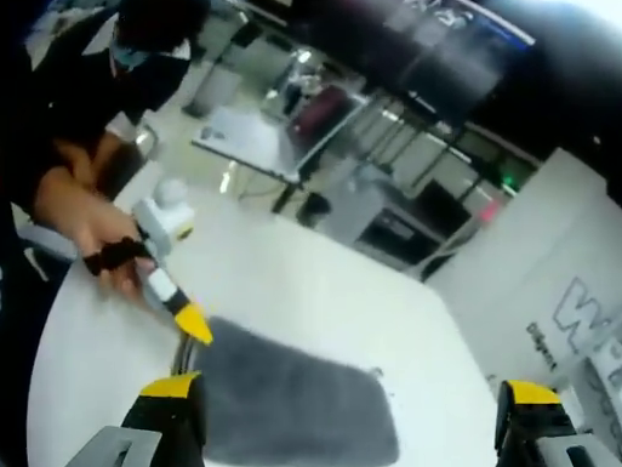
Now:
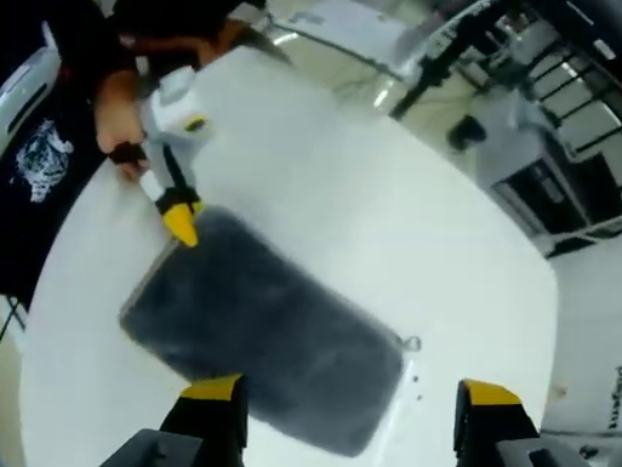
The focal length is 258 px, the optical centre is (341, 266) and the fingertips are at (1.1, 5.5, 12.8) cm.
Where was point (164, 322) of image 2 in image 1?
[216, 420]
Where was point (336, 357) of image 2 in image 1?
[344, 400]
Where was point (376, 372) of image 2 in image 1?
[371, 400]
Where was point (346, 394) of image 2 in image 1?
[363, 421]
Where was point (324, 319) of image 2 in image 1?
[323, 376]
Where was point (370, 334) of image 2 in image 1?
[354, 376]
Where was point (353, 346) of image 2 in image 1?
[349, 388]
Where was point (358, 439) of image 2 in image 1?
[389, 448]
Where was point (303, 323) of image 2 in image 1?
[311, 383]
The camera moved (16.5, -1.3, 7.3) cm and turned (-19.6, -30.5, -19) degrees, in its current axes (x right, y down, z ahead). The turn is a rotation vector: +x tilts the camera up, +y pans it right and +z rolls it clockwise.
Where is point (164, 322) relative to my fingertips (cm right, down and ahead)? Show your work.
Same point in image 1: (216, 420)
Lens distortion: noticeable, but triangulation still works here
With the camera's turn undone = (216, 420) rotated by (19.6, 30.5, 19) degrees = (345, 289)
Shift in x = 345 - 164 = 181 px
Pixels from centre = 345 - 341 = 4 px
Depth = (focal length * move right - pixels from centre * move ahead) / shift = (258 * 16.5 - 4 * 7.3) / 181 = (4257 - 29.2) / 181 = 4227.8 / 181 = 23.4 cm
Right of the camera ~ -20.0 cm
Down from the camera ~ 6.2 cm
From the fingertips = (right, down, depth) - fingertips = (-20.0, 6.2, 23.4) - (1.1, 5.5, 12.8) = (-21.1, 0.7, 10.6) cm
Between the fingers? no
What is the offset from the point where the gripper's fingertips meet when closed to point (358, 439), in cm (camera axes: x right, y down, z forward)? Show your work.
Same point in image 1: (389, 448)
Lens distortion: too large to triangulate
Depth by eye ~ 29.3 cm
Right of the camera ~ 2.2 cm
Down from the camera ~ 23.6 cm
From the fingertips = (right, down, depth) - fingertips = (2.2, 23.6, 29.3) - (1.1, 5.5, 12.8) = (1.1, 18.1, 16.5) cm
Between the fingers? no
